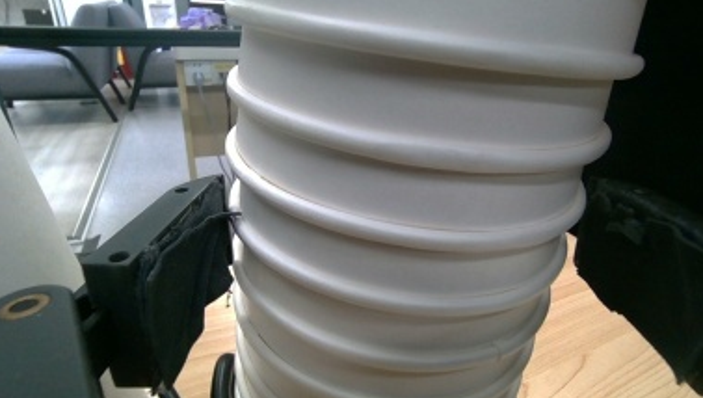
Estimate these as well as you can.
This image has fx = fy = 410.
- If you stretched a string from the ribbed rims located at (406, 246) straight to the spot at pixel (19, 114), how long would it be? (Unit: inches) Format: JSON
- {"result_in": 147.1}
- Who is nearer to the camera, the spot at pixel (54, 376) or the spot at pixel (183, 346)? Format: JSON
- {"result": "spot at pixel (54, 376)"}
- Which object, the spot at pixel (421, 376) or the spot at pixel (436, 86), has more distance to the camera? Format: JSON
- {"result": "spot at pixel (421, 376)"}
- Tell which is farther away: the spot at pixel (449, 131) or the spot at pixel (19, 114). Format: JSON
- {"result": "spot at pixel (19, 114)"}
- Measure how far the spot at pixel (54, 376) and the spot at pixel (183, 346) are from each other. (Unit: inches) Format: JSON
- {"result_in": 1.2}
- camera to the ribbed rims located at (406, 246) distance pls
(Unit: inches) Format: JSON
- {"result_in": 2.3}
